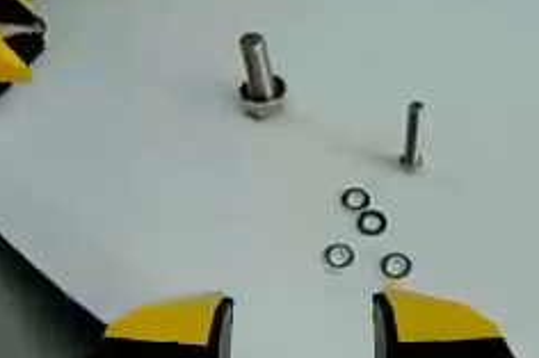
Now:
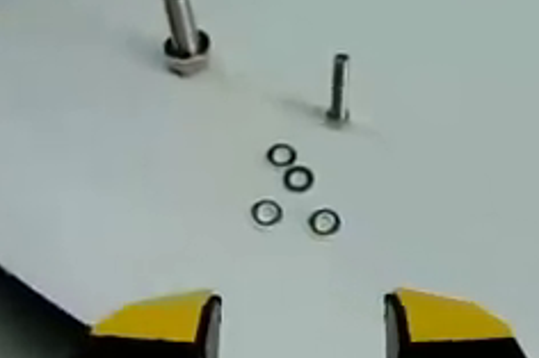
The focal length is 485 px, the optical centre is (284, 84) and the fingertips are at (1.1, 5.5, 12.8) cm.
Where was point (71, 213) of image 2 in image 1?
[143, 249]
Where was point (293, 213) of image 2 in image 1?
[365, 256]
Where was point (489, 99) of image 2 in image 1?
out of view
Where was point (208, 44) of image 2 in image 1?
[284, 89]
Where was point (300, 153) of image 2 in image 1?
[373, 198]
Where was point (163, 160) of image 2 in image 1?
[237, 203]
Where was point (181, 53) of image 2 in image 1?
[257, 97]
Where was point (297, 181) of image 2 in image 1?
[371, 225]
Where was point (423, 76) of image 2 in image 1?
[493, 121]
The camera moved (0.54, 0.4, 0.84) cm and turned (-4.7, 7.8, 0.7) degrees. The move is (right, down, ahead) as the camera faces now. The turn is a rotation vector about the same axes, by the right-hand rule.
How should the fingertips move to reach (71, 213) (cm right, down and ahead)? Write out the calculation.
Match in image 1: (143, 249)
Lens distortion: too large to triangulate
Estimated depth ≈ 28.5 cm
Right of the camera ≈ -13.8 cm
Down from the camera ≈ 8.4 cm
Offset = (right, down, depth) − fingertips = (-13.8, 8.4, 28.5) − (1.1, 5.5, 12.8) = (-14.9, 2.9, 15.7) cm
Would the fingertips close on that exact spot? no
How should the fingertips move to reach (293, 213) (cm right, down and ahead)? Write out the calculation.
Match in image 1: (365, 256)
Lens distortion: small
With the camera's turn undone = (365, 256) rotated by (4.7, -7.8, -0.7) degrees = (299, 210)
Parallax in x = 299 − 293 = 6 px, too small to triangulate
Estimated depth ≈ 28.3 cm
Right of the camera ≈ 0.5 cm
Down from the camera ≈ 7.7 cm
Offset = (right, down, depth) − fingertips = (0.5, 7.7, 28.3) − (1.1, 5.5, 12.8) = (-0.6, 2.2, 15.5) cm
Would the fingertips close on that exact spot? no
